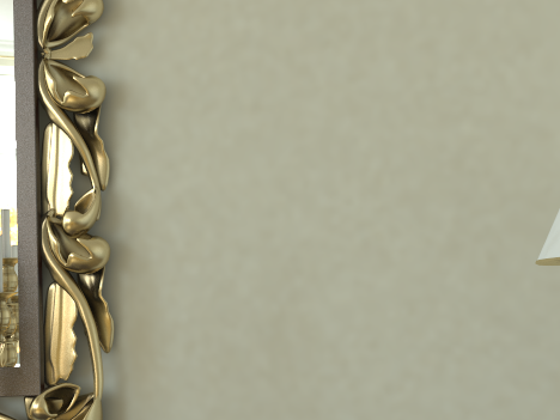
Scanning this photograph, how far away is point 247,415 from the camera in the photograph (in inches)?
80.1

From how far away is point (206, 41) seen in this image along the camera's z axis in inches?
83.4

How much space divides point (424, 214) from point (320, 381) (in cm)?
37

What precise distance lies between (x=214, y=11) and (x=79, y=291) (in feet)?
2.02

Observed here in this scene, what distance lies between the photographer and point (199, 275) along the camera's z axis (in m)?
2.09

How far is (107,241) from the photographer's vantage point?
2.15 m

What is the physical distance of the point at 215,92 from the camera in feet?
6.90

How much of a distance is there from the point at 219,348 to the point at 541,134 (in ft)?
2.41

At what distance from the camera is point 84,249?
84.9 inches

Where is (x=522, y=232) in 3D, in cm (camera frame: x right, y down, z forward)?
(44, 4, 191)

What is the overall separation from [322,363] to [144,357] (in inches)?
14.3

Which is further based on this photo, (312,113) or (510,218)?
(312,113)

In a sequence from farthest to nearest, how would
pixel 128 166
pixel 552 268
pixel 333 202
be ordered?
pixel 128 166 → pixel 333 202 → pixel 552 268

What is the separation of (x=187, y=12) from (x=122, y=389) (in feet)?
2.50

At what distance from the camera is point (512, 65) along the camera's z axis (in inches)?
76.1

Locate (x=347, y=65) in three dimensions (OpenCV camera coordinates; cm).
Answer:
(13, -28, 203)

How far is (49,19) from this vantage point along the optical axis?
2145 mm

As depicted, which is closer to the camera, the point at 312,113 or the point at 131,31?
the point at 312,113

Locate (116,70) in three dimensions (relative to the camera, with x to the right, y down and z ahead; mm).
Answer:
(-332, -286, 2173)

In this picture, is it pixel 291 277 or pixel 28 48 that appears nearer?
pixel 291 277

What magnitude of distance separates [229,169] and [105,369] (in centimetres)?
47

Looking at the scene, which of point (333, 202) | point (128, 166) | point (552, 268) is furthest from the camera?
point (128, 166)

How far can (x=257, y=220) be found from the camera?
2.06m
